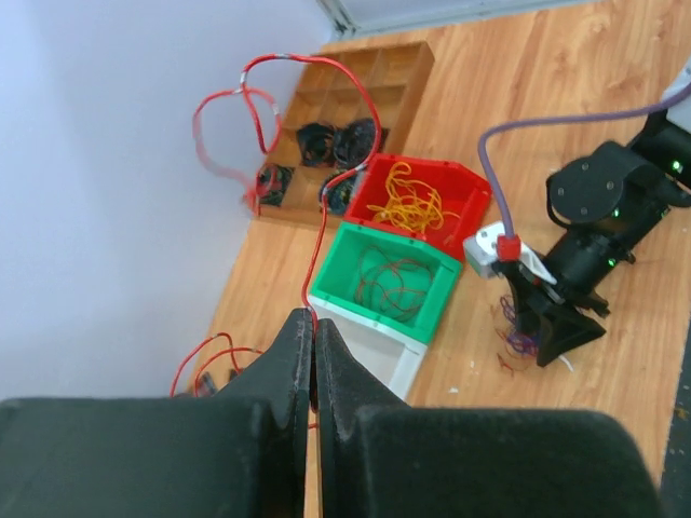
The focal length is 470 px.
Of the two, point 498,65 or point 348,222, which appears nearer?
point 348,222

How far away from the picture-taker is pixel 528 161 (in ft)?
2.255

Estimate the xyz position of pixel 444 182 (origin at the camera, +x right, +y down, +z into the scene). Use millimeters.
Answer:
(143, -111, 692)

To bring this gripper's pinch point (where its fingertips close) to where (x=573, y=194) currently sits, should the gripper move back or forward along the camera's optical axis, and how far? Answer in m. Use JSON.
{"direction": "forward", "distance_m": 0.254}

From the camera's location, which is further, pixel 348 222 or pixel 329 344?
pixel 348 222

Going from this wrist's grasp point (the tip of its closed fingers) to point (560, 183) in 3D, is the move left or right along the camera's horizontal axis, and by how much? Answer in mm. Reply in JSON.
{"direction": "right", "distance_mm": 194}

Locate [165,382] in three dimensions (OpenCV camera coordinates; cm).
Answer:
(-32.2, 22.1, 81.1)

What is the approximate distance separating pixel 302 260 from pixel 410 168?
0.823ft

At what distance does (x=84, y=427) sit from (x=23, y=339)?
72.1 cm

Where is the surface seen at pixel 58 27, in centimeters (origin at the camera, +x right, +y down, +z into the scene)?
(-37.9, -30.6, 58.9)

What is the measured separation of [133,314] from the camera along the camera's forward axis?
74.1cm

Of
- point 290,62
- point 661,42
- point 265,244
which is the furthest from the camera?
point 290,62

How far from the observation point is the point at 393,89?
0.812 meters

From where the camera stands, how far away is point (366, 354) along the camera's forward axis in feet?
2.280

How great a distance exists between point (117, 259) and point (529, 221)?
611 millimetres

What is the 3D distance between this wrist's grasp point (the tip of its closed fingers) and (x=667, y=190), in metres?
0.388

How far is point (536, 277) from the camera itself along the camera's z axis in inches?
18.29

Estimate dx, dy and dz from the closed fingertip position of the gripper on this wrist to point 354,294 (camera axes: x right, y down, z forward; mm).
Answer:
(23, 36, 592)

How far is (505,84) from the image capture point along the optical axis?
0.754 meters

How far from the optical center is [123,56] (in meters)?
0.665

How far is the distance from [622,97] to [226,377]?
2.436 feet

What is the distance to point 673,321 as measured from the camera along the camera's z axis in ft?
1.748

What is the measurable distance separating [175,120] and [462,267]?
0.513 meters

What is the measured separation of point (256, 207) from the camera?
88.4 cm

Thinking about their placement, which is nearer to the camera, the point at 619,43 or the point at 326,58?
the point at 619,43

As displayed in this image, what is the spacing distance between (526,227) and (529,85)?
0.784 ft

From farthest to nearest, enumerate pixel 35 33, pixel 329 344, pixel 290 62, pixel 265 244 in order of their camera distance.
pixel 290 62
pixel 265 244
pixel 35 33
pixel 329 344
